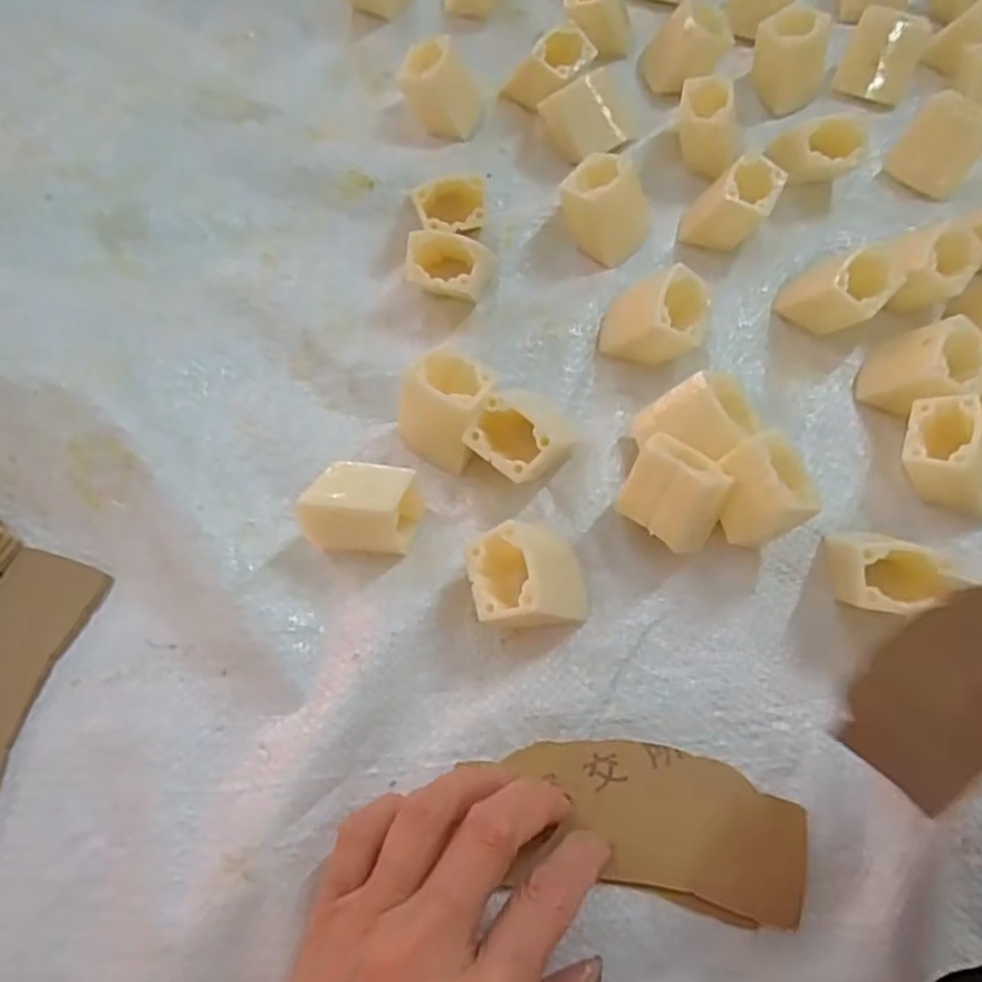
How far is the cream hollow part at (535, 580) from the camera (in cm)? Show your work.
Edge pixels: (467, 574), (582, 574)
Real size ≈ 4.5 cm
Size in pixels = 582 - 467 = 115 px
Focal length ≈ 750 px
Distance from the camera = focal length · real size / size in pixels = 750 · 4.5 / 115 = 29.3 cm
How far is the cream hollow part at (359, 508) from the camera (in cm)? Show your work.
Edge pixels: (296, 508), (423, 508)
Real size ≈ 5.1 cm
Size in pixels = 423 - 296 = 127 px
Distance from the camera = focal length · real size / size in pixels = 750 · 5.1 / 127 = 30.1 cm
